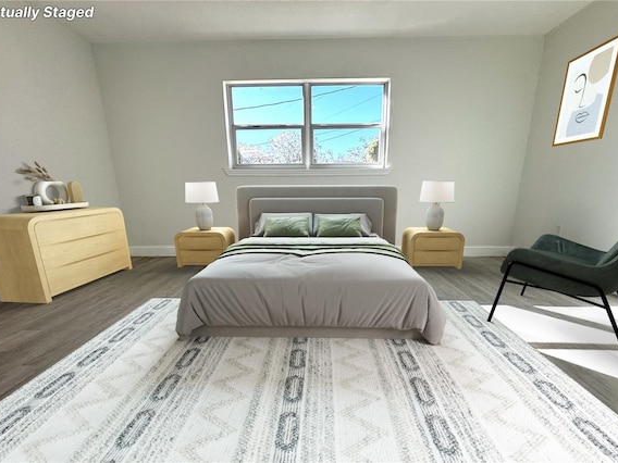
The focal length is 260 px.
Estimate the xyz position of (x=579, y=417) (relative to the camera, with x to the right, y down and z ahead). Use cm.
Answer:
(127, 87, 118)

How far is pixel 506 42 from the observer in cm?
332

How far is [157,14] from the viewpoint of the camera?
2.98 metres

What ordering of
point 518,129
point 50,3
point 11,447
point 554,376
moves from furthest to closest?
point 518,129, point 50,3, point 554,376, point 11,447

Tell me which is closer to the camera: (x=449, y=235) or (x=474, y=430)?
(x=474, y=430)

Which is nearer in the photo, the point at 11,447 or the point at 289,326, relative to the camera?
the point at 11,447

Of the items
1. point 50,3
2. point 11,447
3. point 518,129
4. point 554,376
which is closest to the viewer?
point 11,447

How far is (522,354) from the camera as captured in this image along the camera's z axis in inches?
64.1

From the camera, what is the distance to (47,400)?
1.38m

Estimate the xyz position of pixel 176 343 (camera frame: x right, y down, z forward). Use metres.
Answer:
(-0.92, 0.79, 1.85)

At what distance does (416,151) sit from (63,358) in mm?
4168

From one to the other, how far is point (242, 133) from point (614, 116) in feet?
13.8

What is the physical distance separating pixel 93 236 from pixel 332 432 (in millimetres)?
3214

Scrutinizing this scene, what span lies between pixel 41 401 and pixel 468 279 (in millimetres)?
3589

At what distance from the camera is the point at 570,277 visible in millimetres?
1645

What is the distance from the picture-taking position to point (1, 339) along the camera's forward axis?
76.1 inches

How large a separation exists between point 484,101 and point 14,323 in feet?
18.2

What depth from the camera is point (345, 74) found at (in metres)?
3.54

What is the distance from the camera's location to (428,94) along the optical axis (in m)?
3.52

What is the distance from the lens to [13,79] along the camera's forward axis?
272 cm

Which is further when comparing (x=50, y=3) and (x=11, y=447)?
(x=50, y=3)

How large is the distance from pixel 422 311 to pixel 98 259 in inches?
135

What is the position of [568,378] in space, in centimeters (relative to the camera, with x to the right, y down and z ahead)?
(146, 82, 141)
